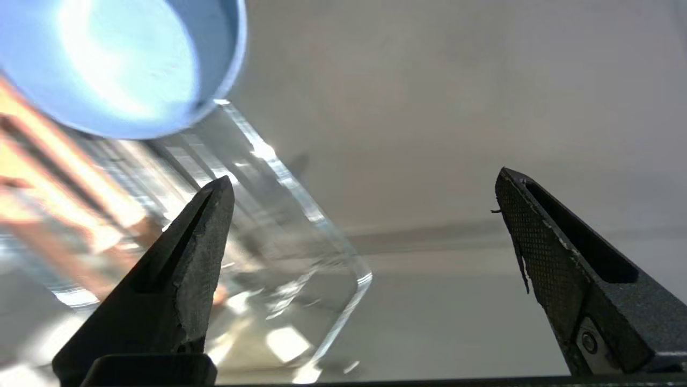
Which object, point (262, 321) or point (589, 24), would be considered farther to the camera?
point (262, 321)

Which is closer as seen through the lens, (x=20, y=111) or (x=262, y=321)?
(x=20, y=111)

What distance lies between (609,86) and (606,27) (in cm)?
3.5

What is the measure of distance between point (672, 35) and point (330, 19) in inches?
7.72

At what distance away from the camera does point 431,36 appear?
22.6 centimetres

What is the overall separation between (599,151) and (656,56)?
0.066 meters

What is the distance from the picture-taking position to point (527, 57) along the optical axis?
0.208 m

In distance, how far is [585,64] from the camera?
19.7 centimetres

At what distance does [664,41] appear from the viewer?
17.2 cm

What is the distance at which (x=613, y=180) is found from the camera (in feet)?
0.780

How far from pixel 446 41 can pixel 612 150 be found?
130 mm

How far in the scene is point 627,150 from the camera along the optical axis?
219 mm

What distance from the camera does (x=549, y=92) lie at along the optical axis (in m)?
0.217

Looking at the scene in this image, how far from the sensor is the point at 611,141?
220 millimetres

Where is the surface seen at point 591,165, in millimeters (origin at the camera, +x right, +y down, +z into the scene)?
(174, -21, 238)

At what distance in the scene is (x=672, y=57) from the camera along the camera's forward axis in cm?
17.6

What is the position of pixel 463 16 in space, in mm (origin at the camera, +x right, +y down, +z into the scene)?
(74, -108, 208)

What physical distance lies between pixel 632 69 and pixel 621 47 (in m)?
0.015

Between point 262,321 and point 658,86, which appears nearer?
point 658,86

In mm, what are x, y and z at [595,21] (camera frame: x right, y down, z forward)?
(134, -92, 180)
